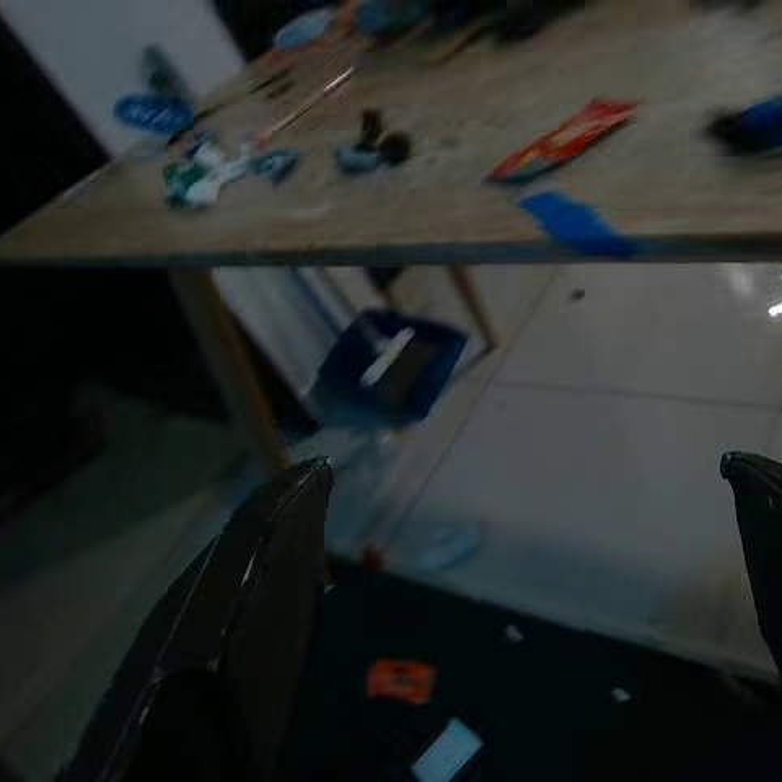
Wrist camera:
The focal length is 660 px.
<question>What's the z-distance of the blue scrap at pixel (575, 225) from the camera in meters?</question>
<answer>Around 0.282 m.</answer>
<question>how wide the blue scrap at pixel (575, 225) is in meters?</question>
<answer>Around 0.020 m.</answer>
